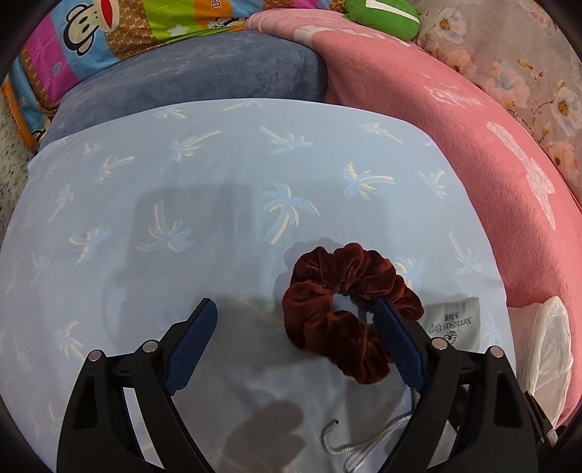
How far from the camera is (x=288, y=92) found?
1.515 ft

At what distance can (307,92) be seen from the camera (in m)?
0.487

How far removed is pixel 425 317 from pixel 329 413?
8.9 centimetres

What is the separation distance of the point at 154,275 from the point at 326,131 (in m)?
0.205

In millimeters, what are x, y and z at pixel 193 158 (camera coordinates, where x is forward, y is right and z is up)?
(174, -90, 70)

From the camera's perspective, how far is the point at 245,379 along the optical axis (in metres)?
0.105

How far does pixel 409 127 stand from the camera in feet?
0.853

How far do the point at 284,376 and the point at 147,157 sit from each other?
0.216m

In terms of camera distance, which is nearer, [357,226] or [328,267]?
[328,267]

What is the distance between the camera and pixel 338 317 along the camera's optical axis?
4.10 inches

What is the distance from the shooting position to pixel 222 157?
0.178m

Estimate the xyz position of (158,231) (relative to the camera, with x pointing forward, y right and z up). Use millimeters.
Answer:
(139, -99, 5)

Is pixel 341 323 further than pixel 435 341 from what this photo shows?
Yes

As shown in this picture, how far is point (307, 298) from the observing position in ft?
0.370

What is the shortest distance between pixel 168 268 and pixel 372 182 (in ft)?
0.578

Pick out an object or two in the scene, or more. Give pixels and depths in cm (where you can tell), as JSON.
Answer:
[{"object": "dark blue cushion", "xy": [196, 80], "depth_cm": 32.4}, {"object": "dark red velvet scrunchie", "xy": [346, 305]}, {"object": "light blue palm-print pillow", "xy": [218, 203], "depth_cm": 15.6}]

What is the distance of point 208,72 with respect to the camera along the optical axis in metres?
0.331

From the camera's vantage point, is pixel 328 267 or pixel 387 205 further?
pixel 387 205
